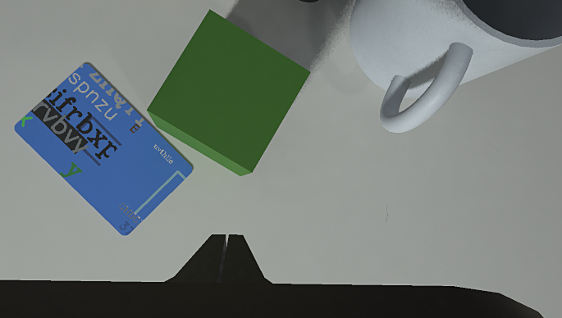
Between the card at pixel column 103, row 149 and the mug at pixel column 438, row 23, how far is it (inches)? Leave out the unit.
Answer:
7
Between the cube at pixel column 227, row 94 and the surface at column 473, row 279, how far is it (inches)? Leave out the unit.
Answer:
8
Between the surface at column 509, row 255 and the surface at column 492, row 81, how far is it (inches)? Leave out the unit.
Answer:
4
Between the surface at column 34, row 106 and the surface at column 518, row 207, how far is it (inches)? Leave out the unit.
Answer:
12
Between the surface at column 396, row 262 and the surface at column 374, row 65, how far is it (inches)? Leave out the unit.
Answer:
5
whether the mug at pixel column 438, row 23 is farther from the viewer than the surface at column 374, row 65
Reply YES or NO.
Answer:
NO
